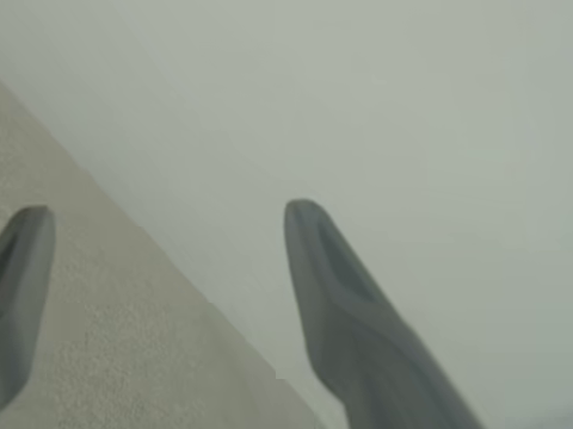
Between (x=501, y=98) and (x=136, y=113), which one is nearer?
(x=136, y=113)

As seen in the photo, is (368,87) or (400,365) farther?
(368,87)

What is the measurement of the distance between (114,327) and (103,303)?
17 mm

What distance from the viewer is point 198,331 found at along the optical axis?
49.7cm

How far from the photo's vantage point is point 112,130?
0.644m

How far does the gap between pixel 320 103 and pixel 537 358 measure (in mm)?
673

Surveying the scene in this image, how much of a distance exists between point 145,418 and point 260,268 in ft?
1.568

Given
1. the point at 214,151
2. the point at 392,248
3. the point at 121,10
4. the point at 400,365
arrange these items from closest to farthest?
the point at 400,365, the point at 121,10, the point at 214,151, the point at 392,248

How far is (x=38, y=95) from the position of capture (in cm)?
59.7

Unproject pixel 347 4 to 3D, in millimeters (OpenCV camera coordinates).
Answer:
(64, -225, 625)

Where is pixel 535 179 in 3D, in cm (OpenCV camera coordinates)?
(33.1, -4.9, 84.1)

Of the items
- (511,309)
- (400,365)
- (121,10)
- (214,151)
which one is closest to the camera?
(400,365)

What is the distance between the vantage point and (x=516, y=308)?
3.269 ft

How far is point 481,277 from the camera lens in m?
0.934

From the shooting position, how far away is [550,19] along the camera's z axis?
69.8cm

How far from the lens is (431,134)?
2.472 feet

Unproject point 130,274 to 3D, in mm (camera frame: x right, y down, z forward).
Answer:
(-116, 45, 427)

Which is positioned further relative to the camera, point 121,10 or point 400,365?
point 121,10

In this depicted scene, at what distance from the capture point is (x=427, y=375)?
0.242ft

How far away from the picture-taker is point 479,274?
3.050 feet

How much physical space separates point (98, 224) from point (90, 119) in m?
0.251

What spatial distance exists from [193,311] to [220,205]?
0.824ft

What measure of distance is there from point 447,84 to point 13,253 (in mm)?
690
